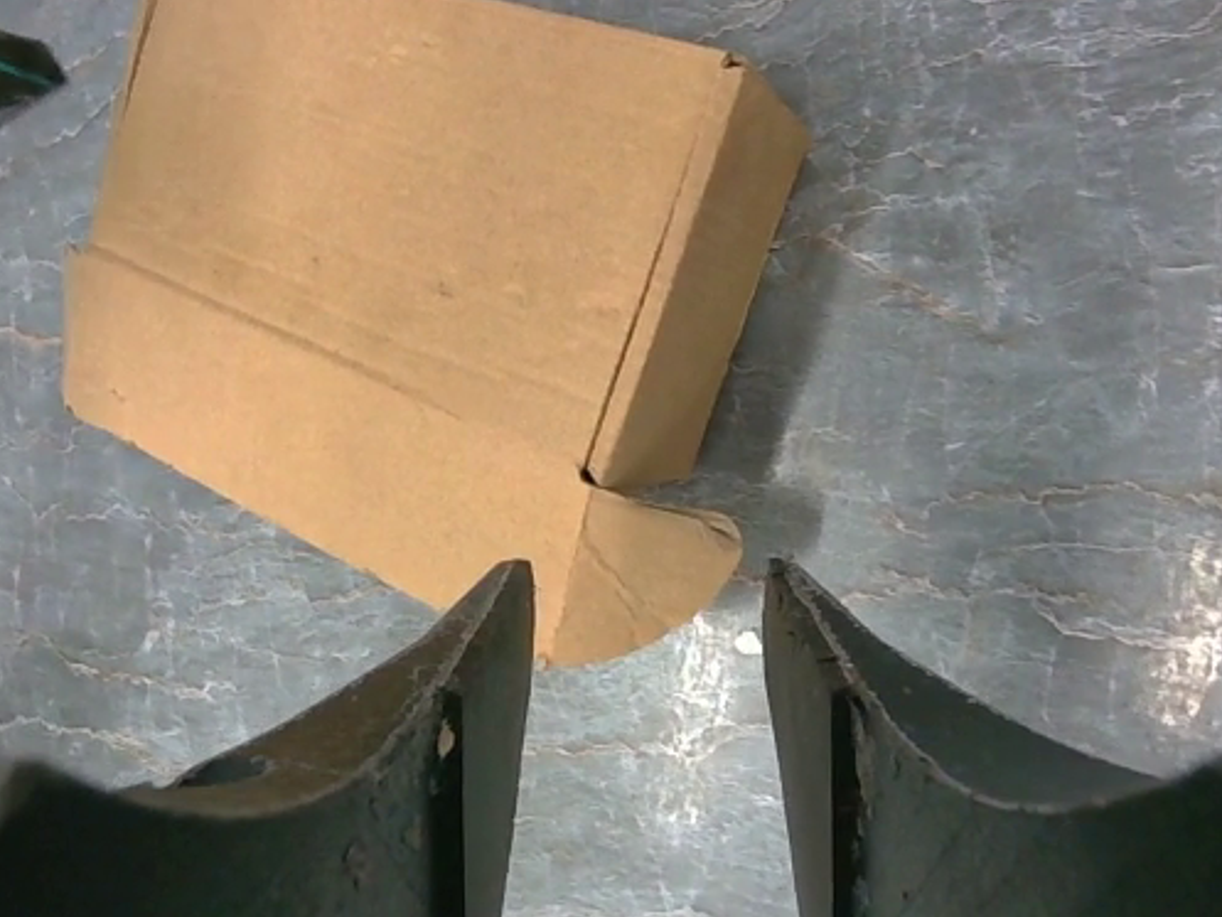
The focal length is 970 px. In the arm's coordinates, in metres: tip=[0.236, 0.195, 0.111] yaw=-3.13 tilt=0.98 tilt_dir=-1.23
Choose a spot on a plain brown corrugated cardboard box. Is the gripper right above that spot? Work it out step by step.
Plain brown corrugated cardboard box: at (414, 271)
Going straight down, the gripper lands at: (820, 549)
Error right in the image ≈ -0.080 m
Error up in the image ≈ 0.066 m
Image right, in the arm's axes = (cos(yaw), sin(yaw)) = (cos(-3.13), sin(-3.13)) = (-1.000, -0.012)
Image up, in the arm's axes = (-sin(yaw), cos(yaw)) = (0.012, -1.000)
Move = error right * image right + error up * image up = -0.080 * (-1.000, -0.012) + 0.066 * (0.012, -1.000) = (0.081, -0.065) m
Goal = tip + move = (0.236, 0.195) + (0.081, -0.065) = (0.317, 0.130) m
Distance to move = sqrt(0.081^2 + (-0.065)^2) = 0.104 m
Lined up (within 0.02 m)? 0.104 >= 0.02, so no
